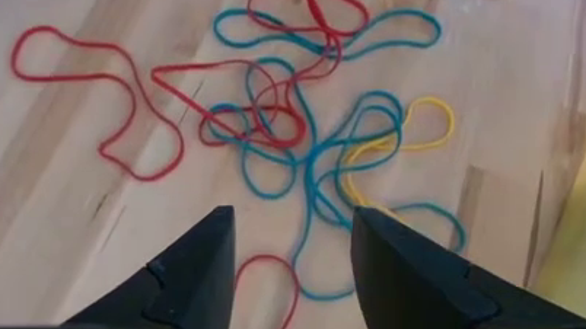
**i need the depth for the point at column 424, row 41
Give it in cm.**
The camera is 31.7 centimetres from the point at column 424, row 41.

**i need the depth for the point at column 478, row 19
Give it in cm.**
The camera is 33.0 centimetres from the point at column 478, row 19.

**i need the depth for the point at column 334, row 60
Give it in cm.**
The camera is 30.2 centimetres from the point at column 334, row 60.

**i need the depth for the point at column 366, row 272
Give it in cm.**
The camera is 9.8 centimetres from the point at column 366, row 272.

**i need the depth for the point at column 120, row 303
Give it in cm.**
The camera is 6.1 centimetres from the point at column 120, row 303.

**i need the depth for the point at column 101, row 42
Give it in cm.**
The camera is 28.3 centimetres from the point at column 101, row 42.

